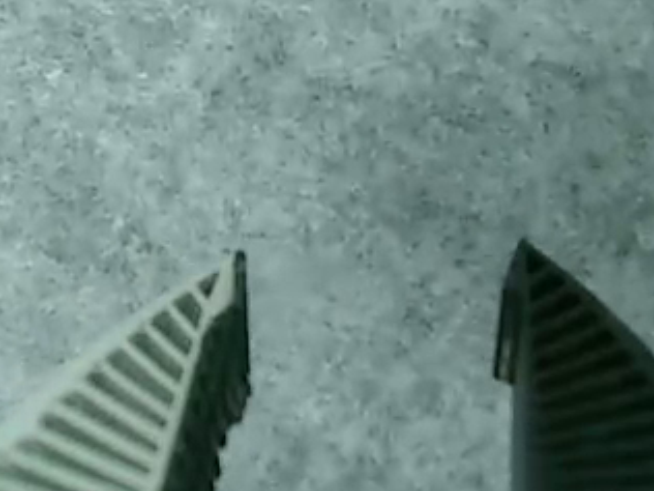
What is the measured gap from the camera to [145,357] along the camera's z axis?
108mm

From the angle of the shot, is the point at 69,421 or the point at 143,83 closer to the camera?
the point at 69,421

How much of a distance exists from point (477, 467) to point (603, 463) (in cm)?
10.5

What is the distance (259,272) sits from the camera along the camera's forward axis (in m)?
0.181

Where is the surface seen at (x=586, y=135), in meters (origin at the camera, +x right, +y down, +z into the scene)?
(0.051, -0.021, 0.181)

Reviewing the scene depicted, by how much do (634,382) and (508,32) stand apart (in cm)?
9.5

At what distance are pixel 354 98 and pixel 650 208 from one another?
63mm

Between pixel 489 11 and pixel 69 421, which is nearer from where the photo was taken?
pixel 69 421

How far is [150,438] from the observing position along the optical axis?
96 mm

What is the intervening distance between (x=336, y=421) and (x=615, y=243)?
6.6cm

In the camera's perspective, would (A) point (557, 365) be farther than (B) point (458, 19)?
No

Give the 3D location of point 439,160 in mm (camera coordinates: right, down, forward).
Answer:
(22, -16, 179)

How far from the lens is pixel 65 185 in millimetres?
176

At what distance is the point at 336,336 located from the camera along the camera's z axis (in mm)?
185

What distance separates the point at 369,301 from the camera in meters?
0.183

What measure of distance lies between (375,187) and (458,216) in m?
0.017

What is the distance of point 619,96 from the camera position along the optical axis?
18.0cm

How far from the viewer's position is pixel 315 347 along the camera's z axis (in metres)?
0.185

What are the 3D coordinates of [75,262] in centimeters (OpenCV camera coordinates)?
(-4.7, 0.3, 17.9)

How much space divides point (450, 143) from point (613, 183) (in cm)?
3.4

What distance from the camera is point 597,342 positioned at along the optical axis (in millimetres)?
107
